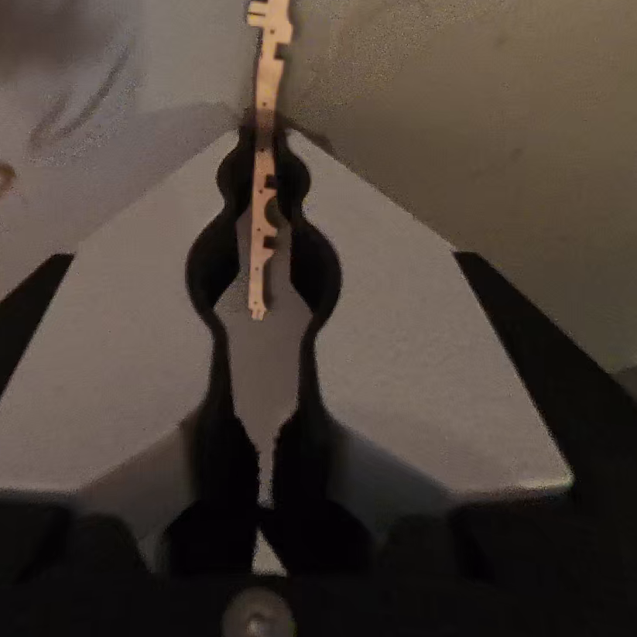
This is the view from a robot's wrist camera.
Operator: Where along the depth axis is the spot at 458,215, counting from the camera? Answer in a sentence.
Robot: The picture puts the spot at 458,215 at a depth of 16.3 centimetres.
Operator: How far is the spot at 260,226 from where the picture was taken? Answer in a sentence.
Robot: The estimated depth of the spot at 260,226 from the camera is 16.1 centimetres.
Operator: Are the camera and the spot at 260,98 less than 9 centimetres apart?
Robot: no
